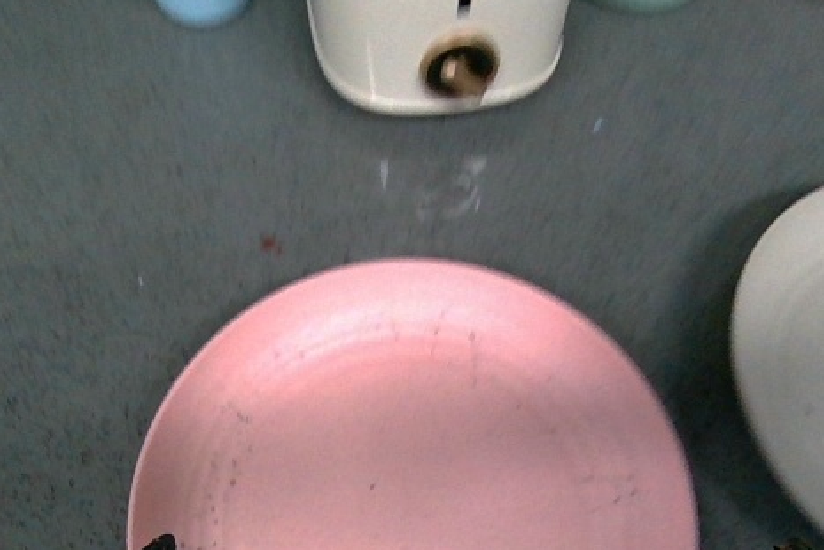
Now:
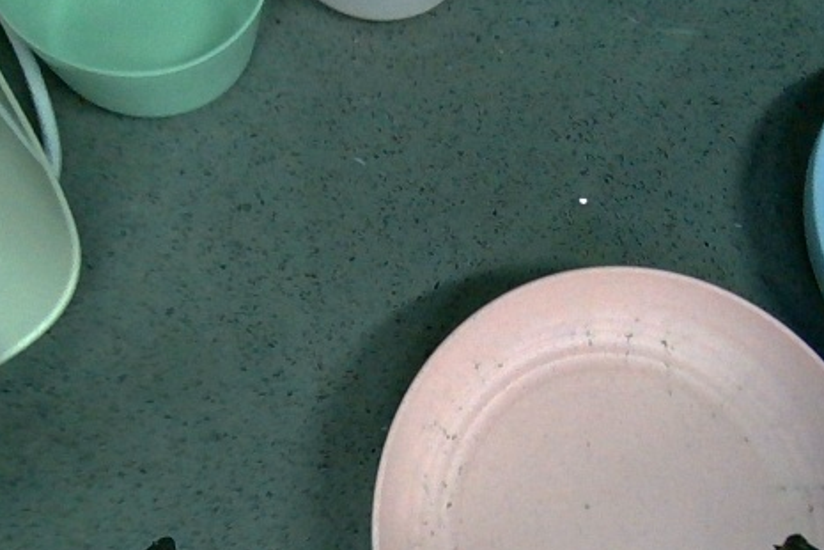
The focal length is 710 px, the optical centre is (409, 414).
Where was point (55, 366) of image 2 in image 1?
[522, 123]
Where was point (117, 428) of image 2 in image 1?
[555, 173]
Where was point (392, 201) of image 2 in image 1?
[797, 94]
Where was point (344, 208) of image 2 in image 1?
[758, 89]
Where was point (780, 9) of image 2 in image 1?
out of view
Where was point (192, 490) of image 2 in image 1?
[599, 227]
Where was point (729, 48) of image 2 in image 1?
out of view
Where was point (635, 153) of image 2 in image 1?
out of view
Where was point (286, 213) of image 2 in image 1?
[712, 80]
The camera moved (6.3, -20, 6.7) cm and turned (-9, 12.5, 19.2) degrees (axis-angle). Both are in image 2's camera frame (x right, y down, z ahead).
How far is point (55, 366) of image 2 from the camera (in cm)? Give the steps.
In image 1: (522, 123)
Lens distortion: small
With the camera's turn undone = (522, 123) rotated by (9, -12.5, -19.2) degrees = (241, -14)
Disparity in y = -14 - 366 = -380 px
Pixels from centre = -14 - 414 = -428 px
Depth = (focal length * move down - pixels from centre * move ahead) / disparity = (710 * (-20) - (-428) * 6.7) / (-380) = (-14200 - (-2867.6)) / (-380) = -11332.4 / (-380) = 29.8 cm
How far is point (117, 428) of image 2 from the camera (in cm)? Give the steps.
In image 1: (555, 173)
Lens distortion: small
With the camera's turn undone = (555, 173) rotated by (9, -12.5, -19.2) degrees = (294, 33)
Disparity in y = 33 - 428 = -395 px
Pixels from centre = 33 - 414 = -381 px
Depth = (focal length * move down - pixels from centre * move ahead) / disparity = (710 * (-20) - (-381) * 6.7) / (-395) = (-14200 - (-2552.7)) / (-395) = -11647.3 / (-395) = 29.5 cm
